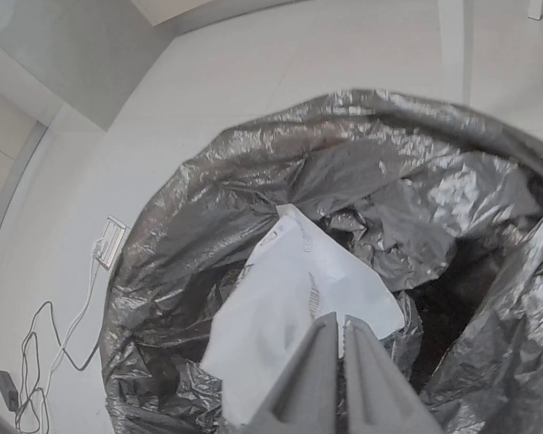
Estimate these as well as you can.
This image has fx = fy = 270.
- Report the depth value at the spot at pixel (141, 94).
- I'd estimate 94.7 cm.
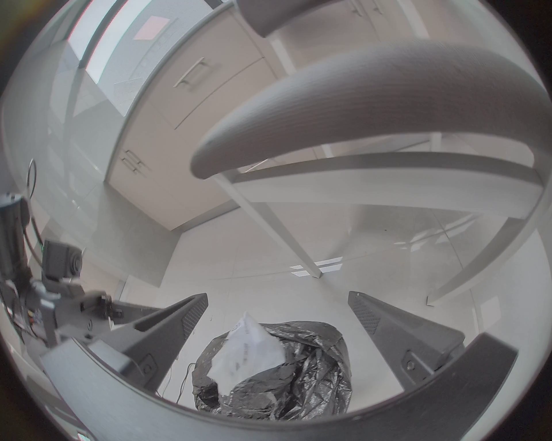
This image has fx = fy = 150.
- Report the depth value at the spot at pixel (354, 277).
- I'd estimate 38.3 cm.
